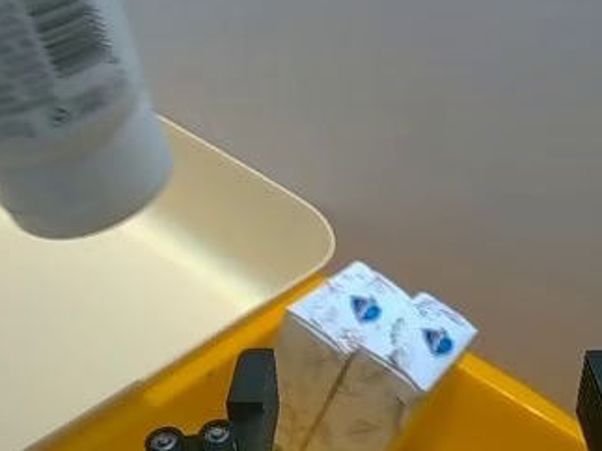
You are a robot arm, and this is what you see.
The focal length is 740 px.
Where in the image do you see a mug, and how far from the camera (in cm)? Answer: I don't see a mug.
Under 20 centimetres from the camera, the cartons at 362,373? Write 1 for yes and 0 for no. Answer: 0
How far off is the surface at 563,431 from whoever took this picture? Reply in plain English. Answer: The surface at 563,431 sits about 34.5 centimetres away.
